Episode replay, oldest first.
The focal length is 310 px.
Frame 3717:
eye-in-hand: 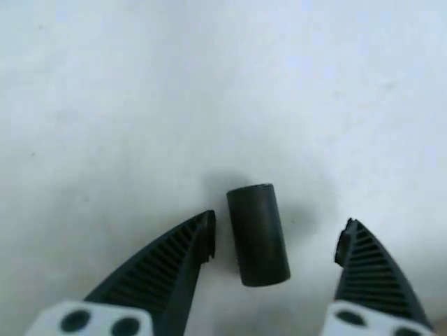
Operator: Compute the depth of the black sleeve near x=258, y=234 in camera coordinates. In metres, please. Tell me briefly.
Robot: Around 0.134 m.
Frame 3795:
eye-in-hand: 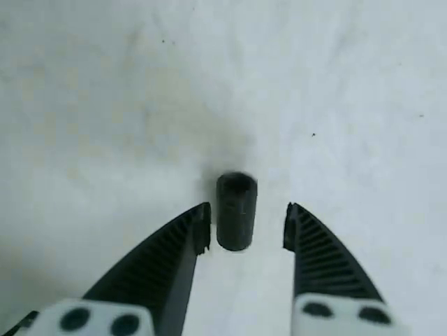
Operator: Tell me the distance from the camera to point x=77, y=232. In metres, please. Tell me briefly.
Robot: Roughly 0.168 m.
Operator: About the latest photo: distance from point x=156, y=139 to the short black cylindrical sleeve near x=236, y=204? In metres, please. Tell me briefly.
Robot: Approximately 0.049 m.
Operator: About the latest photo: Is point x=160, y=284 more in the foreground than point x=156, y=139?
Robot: Yes
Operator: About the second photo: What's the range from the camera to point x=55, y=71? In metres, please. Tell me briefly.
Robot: Its depth is about 0.137 m.
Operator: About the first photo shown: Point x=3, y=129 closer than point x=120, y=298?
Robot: No
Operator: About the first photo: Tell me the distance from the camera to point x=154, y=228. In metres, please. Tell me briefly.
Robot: Point x=154, y=228 sits about 0.150 m away.
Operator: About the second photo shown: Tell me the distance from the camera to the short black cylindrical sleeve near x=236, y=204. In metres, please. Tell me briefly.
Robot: Somewhere near 0.142 m.
